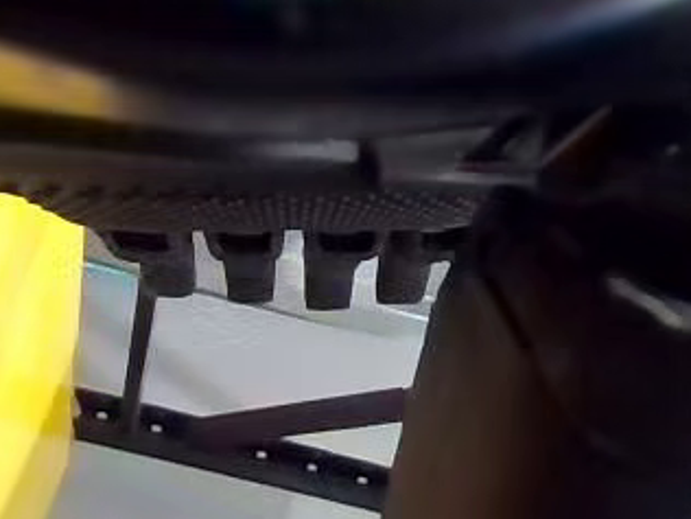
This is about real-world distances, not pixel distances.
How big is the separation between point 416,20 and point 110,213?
0.149ft

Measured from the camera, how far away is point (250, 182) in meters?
0.065

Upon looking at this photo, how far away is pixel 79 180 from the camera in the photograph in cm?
6.8

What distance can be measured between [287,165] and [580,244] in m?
0.026

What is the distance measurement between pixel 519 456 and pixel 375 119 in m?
0.031

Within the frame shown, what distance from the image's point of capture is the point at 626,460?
50 mm

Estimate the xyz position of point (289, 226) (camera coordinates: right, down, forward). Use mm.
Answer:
(-7, -4, 84)

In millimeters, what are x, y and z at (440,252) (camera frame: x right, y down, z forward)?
(13, -1, 90)

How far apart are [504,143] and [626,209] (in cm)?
1.1

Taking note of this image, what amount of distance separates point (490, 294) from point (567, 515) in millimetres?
20

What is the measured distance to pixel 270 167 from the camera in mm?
61

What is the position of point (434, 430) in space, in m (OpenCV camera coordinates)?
(0.009, 0.018, 0.068)

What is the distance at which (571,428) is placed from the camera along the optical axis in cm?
5.1

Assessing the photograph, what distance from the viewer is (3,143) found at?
6.0cm

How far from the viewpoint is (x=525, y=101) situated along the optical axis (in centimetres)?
5.3

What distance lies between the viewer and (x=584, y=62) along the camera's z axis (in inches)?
2.02

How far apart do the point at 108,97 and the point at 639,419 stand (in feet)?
0.161

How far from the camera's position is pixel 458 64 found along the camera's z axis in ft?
0.168
